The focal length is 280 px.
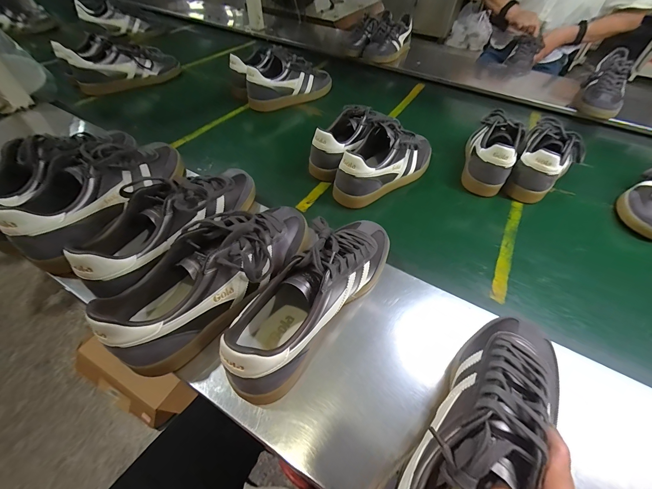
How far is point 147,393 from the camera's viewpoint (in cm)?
87.6

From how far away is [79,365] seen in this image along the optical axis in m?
0.988

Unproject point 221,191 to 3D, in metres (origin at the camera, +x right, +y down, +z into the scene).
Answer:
(-0.148, -0.075, 0.395)

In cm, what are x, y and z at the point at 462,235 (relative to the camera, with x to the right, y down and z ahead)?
(25.7, -1.8, 52.6)

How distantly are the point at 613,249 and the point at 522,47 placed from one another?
91.5 cm

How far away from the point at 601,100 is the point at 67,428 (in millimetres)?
1823

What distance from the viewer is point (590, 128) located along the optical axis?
79.2cm

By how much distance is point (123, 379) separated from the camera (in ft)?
2.919

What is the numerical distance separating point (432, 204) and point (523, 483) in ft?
1.501

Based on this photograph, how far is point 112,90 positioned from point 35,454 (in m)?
1.093

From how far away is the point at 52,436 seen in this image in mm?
868

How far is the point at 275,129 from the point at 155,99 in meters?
0.404

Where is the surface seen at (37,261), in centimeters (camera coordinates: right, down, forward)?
(-36.6, 2.1, 35.4)

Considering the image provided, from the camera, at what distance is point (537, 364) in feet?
0.895

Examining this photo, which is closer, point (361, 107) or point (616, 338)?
point (616, 338)

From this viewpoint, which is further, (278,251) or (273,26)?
(273,26)

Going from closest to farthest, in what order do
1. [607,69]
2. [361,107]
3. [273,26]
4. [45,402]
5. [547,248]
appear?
[547,248] < [361,107] < [607,69] < [45,402] < [273,26]

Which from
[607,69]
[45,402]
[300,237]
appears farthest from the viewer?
[45,402]

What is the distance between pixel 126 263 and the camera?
302 mm

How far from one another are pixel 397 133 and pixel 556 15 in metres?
1.093

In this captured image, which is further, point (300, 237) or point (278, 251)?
point (300, 237)

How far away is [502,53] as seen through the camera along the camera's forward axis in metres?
1.136

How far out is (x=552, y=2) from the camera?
40.14 inches
